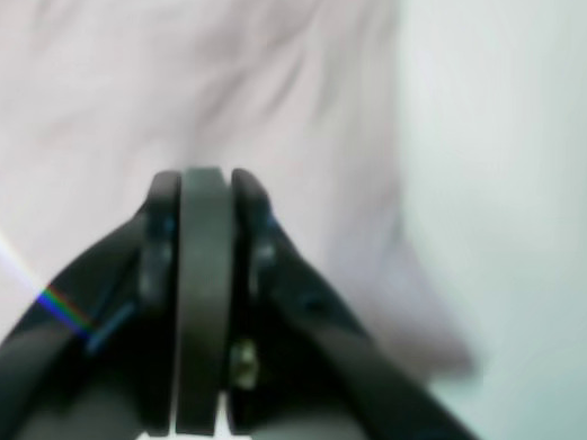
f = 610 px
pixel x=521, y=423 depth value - 10.3 inches
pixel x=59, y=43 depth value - 11.0 inches
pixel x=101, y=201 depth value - 10.3 inches
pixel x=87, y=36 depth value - 11.1 inches
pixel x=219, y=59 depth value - 11.3 inches
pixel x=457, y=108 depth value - 11.5 inches
